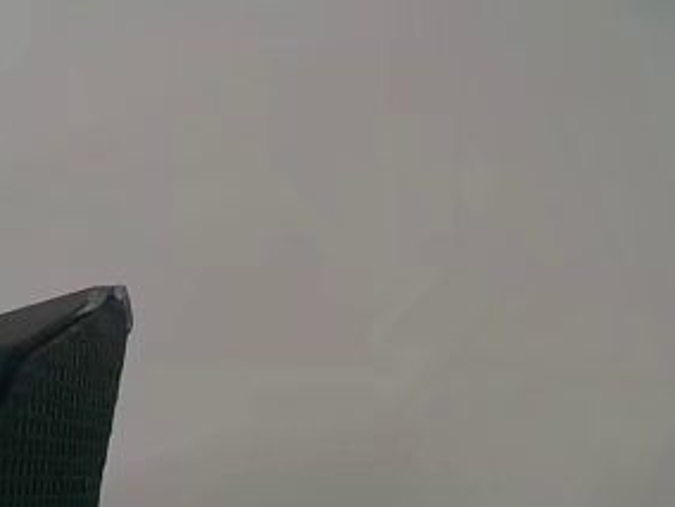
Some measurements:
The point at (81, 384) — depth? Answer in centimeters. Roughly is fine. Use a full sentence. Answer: The depth of the point at (81, 384) is 9 centimeters.
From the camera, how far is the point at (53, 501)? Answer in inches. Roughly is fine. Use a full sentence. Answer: The camera is separated from the point at (53, 501) by 3 inches.
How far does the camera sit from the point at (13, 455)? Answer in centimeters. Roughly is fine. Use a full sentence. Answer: The depth of the point at (13, 455) is 7 centimeters.
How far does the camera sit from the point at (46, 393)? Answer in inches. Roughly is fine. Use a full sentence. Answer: Seen from the camera, the point at (46, 393) lies at a depth of 3 inches.
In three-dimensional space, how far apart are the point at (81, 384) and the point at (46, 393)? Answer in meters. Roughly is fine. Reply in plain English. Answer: Straight-line distance, the point at (81, 384) to the point at (46, 393): 0.01 meters.
